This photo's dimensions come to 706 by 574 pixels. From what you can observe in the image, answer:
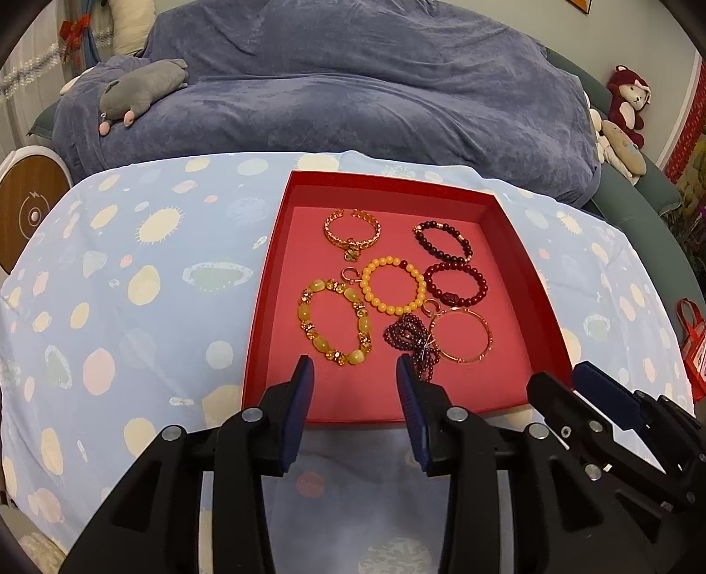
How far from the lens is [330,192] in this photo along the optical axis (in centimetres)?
29.4

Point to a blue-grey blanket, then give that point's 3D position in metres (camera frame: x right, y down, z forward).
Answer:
(353, 85), at (0.002, -0.691, 0.776)

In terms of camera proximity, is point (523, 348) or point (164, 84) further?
point (164, 84)

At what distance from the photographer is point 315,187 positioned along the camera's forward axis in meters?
0.288

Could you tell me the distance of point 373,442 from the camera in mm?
174

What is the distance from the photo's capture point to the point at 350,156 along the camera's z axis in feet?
1.302

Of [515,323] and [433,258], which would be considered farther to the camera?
[433,258]

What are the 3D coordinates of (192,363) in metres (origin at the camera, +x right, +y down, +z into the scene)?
(-0.128, 0.061, 0.190)

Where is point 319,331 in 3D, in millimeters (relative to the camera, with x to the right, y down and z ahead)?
(-27, 35, 220)

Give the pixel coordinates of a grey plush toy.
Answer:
(140, 88)

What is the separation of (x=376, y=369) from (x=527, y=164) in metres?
0.948

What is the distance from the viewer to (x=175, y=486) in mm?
45

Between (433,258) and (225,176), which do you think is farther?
(225,176)

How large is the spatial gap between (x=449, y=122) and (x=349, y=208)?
66.6cm

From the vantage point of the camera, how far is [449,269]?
0.906ft

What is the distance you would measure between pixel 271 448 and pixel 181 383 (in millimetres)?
162

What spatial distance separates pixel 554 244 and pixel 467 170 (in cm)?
18.3

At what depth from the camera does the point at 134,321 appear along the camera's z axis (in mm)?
200

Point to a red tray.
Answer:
(281,247)

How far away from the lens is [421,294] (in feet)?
0.808

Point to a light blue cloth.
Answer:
[126, 284]
